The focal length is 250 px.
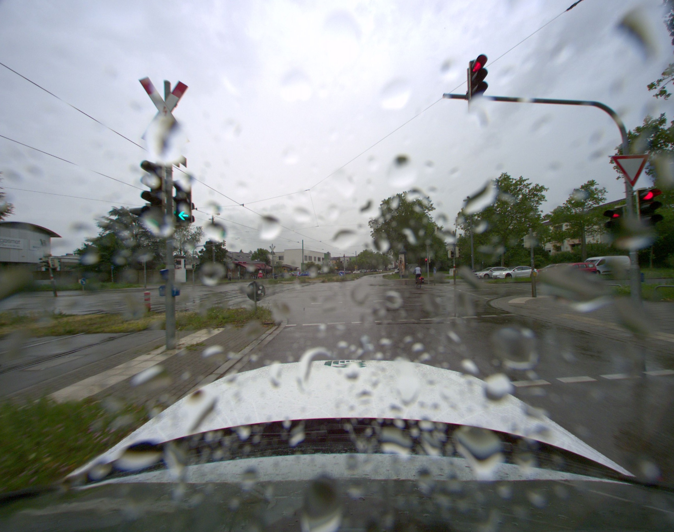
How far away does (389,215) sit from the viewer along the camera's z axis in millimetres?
48863

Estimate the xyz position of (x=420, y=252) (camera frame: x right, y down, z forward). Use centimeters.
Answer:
(1609, -239, 5174)

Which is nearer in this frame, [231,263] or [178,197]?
[178,197]

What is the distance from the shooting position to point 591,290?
11.7 metres

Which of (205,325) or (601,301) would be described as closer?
(205,325)

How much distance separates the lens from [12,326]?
25.8 ft

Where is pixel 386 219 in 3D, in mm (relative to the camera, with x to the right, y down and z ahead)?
(8377, -8299, 47159)

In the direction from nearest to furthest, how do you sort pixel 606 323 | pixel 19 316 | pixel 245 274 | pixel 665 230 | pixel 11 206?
pixel 606 323 → pixel 19 316 → pixel 11 206 → pixel 665 230 → pixel 245 274

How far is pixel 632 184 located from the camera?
5.68 meters

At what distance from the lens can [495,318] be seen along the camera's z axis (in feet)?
24.3

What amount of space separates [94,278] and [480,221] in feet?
192

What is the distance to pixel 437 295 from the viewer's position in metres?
13.6

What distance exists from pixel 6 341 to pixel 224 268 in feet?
172

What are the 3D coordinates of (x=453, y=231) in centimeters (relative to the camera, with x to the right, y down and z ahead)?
(906, -269, 2050)

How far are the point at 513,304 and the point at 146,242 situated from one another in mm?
82156

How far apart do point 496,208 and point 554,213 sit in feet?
38.1

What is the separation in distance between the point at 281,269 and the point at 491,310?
5888 centimetres

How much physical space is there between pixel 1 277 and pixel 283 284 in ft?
128

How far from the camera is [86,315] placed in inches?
372

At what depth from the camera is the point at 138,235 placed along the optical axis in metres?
67.5

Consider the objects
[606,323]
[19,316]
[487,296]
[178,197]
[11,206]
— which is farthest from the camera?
[11,206]

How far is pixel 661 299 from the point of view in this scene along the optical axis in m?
8.95

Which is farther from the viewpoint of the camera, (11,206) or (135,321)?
(11,206)
